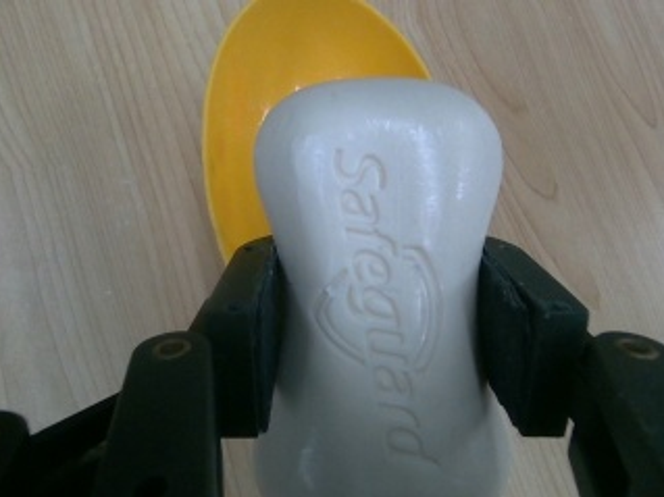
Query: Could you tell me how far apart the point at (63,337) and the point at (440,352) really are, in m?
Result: I get 0.153 m.
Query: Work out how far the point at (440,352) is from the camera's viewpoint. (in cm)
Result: It's 7.3 cm away.
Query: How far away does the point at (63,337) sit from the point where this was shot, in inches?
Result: About 6.7 in.
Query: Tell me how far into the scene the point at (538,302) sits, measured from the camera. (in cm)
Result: The point at (538,302) sits about 6.9 cm away.
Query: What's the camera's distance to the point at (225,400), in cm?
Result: Its depth is about 7.1 cm.
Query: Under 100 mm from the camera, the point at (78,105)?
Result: no
